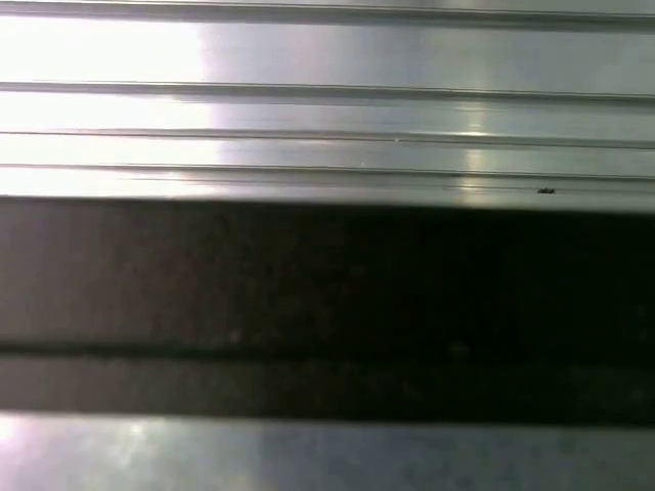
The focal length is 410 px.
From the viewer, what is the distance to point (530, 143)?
0.655ft

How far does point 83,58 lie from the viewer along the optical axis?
19.5cm

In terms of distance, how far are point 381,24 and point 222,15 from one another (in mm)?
77

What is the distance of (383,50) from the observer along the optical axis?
0.196 m

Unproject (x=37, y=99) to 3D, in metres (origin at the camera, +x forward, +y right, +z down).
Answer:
(0.196, -0.141, -0.073)

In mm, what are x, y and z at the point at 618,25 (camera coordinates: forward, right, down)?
(195, 142, -109)

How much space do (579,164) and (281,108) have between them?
15.1cm

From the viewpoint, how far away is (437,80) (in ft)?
0.643

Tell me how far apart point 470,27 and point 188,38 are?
0.137 metres

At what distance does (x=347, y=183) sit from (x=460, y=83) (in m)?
0.073

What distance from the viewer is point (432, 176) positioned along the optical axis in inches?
7.91

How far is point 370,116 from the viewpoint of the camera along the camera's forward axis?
0.649 feet

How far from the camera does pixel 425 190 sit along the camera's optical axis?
0.657 ft

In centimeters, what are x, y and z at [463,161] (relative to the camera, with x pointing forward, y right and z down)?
(20.0, 6.8, -4.4)

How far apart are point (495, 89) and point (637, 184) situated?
0.284ft

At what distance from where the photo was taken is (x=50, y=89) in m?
0.196

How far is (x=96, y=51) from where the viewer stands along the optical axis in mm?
195

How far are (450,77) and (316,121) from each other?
0.069m
